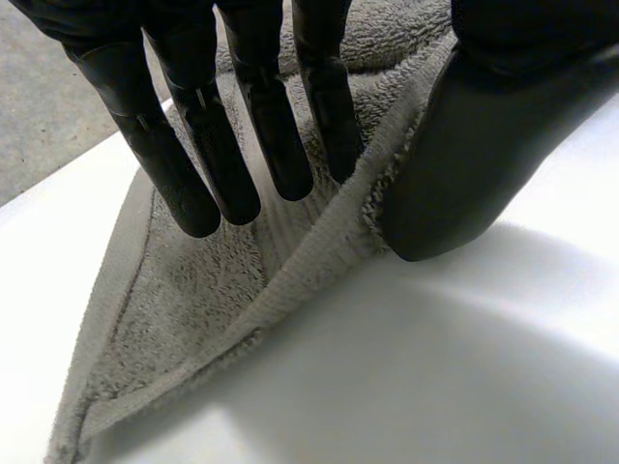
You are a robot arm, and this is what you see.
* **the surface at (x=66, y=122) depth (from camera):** 51.5 centimeters.
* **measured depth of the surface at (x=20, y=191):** 50.4 centimeters.
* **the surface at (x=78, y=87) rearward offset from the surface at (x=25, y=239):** 15.0 centimeters.
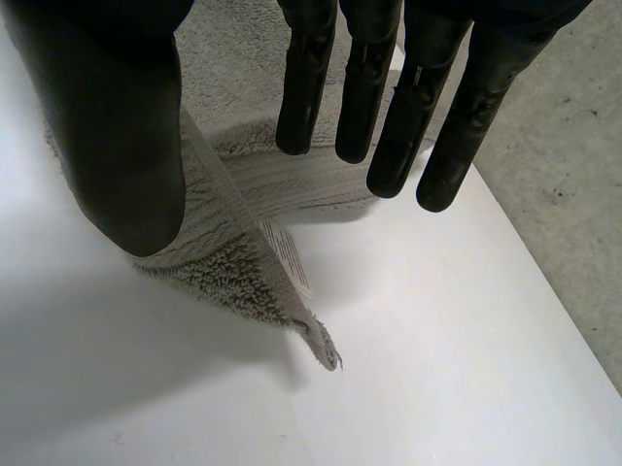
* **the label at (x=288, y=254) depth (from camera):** 21.2 centimeters.
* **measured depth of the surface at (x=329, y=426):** 17.0 centimeters.
